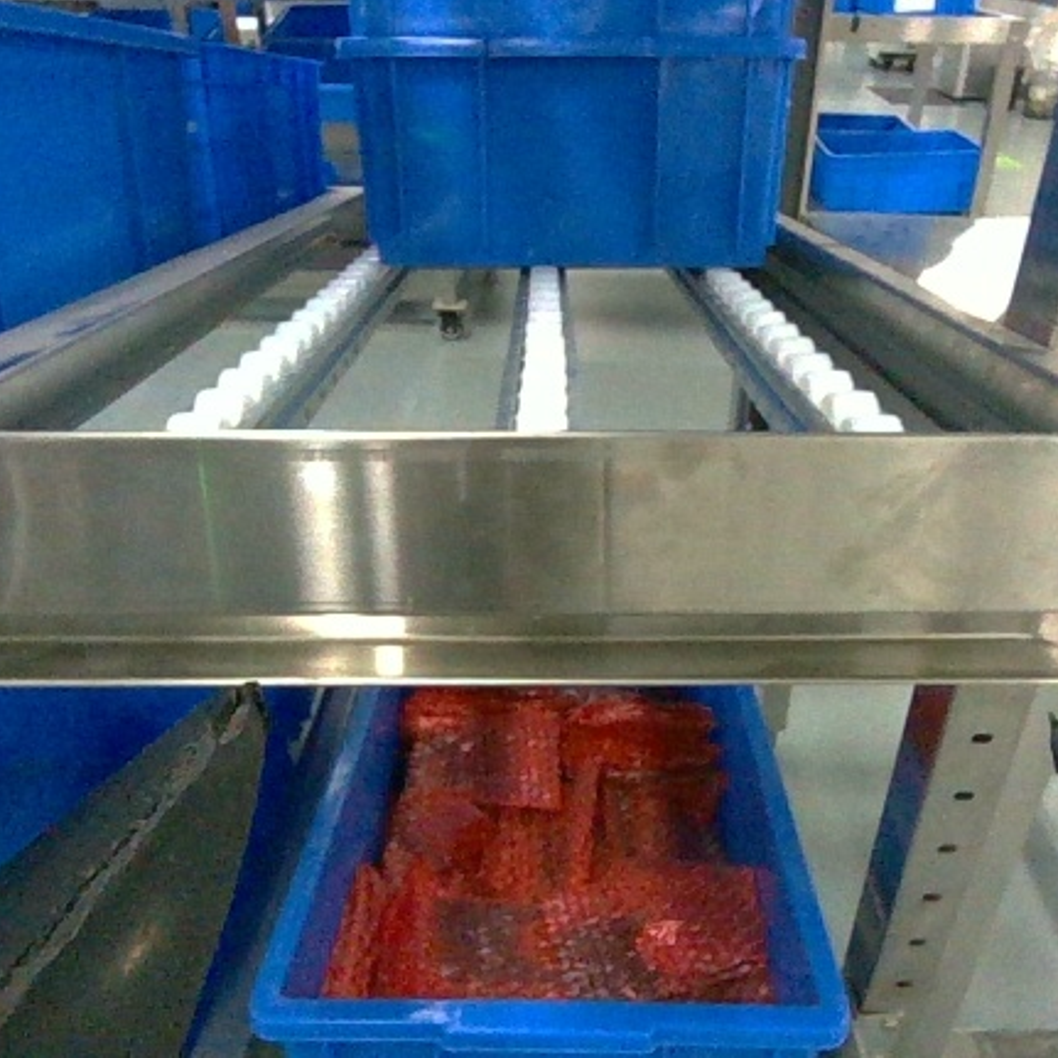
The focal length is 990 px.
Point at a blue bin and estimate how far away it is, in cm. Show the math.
Position in the image: (514, 150)
Endpoints: (364, 153), (781, 153)
Size in the image = 781 − 364 = 417 px
Actual size ≈ 31.7 cm
Distance from the camera = focal length × actual size ÷ size in the image = 990 × 31.7 ÷ 417 = 75.3 cm
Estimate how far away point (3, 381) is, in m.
0.39
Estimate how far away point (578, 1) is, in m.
0.70
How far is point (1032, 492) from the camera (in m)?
0.33
